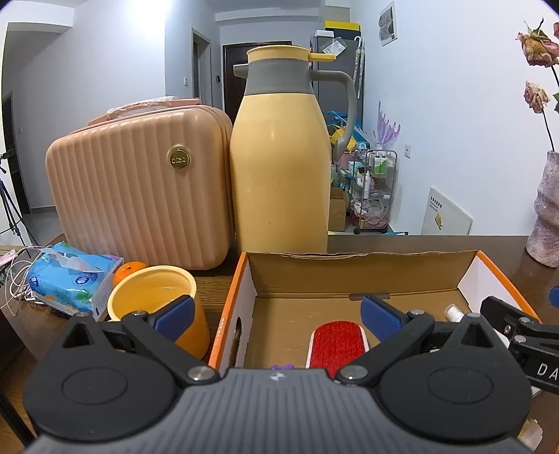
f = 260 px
Between pixel <345, 92> and pixel <124, 242>, the nearer to the camera turns out to be pixel <124, 242>.
Between pixel <254, 14> and pixel <471, 61>, the nearer to the camera turns out to be pixel <471, 61>.
Between pixel <357, 146> and pixel <135, 182>, the nearer to the camera turns out to be pixel <135, 182>.
From where the picture was taken, pixel <263, 100> is about eleven inches away.
The distance of pixel <124, 242> from pixel <263, 100> is about eleven inches.
The vector from pixel <135, 182> to pixel <357, 146> has a length of eighty-three inches.
